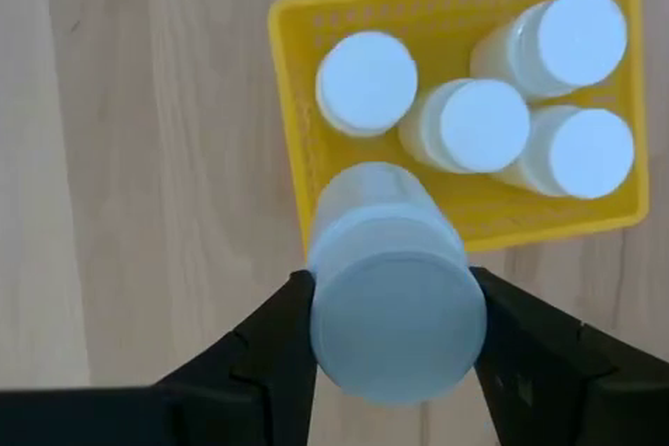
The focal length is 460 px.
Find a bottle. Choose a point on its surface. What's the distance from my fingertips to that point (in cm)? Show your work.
Where the fingertips would meet: at (386, 285), depth ≈ 11.0 cm
Bottle: at (554, 52), depth ≈ 16.0 cm
Ahead = object depth - fingertip depth = 16.0 - 11.0 = 5.0 cm
Right of the fingertips ≈ 6.4 cm
Down from the fingertips ≈ -7.3 cm
Straight-line distance = √(ahead² + right² + down²) = √(5.0² + 6.4² + (-7.3)²) = 10.9 cm
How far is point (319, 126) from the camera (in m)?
0.189
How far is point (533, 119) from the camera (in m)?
0.176
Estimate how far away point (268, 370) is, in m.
0.062
